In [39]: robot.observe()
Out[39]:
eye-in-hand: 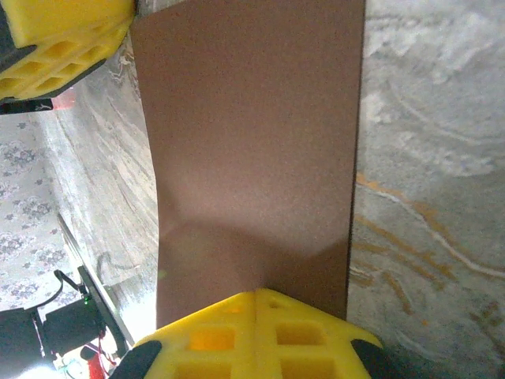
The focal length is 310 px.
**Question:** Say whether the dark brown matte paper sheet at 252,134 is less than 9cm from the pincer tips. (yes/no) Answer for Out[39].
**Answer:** yes

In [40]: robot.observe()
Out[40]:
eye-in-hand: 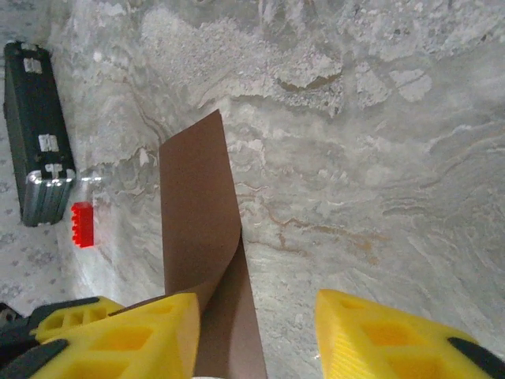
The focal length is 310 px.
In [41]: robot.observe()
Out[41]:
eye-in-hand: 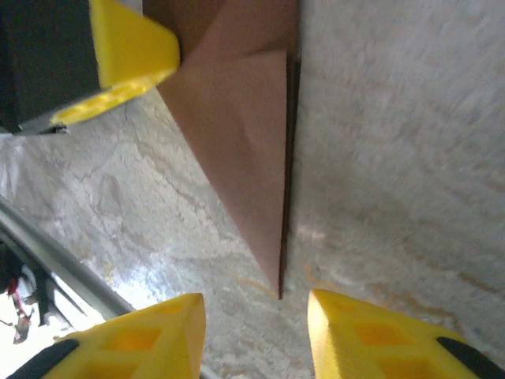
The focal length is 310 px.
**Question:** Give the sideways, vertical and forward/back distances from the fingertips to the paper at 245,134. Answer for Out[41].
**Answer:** Roughly 0.4cm left, 4.0cm up and 5.0cm forward.

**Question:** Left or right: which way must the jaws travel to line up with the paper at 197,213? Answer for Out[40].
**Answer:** That's left.

